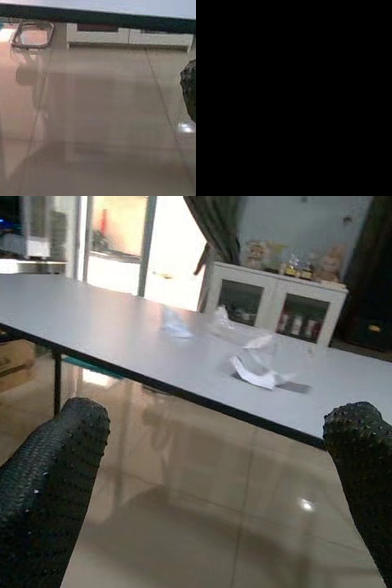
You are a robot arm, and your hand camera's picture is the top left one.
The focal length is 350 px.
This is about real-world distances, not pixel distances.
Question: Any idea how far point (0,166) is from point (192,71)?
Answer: Around 102.5 cm.

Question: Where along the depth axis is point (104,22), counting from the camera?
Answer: It's 47.7 cm away.

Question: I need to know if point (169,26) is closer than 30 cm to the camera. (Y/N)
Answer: N.

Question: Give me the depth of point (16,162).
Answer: Somewhere near 106.9 cm.

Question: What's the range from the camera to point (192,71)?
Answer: The depth is 10.1 cm.

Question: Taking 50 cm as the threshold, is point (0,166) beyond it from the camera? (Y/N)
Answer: Y.

